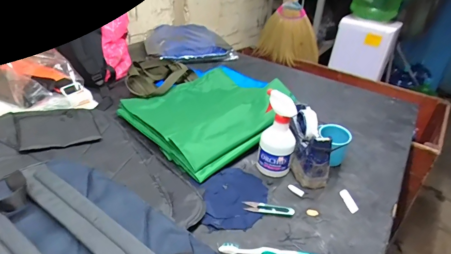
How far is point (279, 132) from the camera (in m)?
0.633
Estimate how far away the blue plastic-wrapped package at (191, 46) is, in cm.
137.8
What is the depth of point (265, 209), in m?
0.595
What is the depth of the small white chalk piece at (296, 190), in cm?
64.7
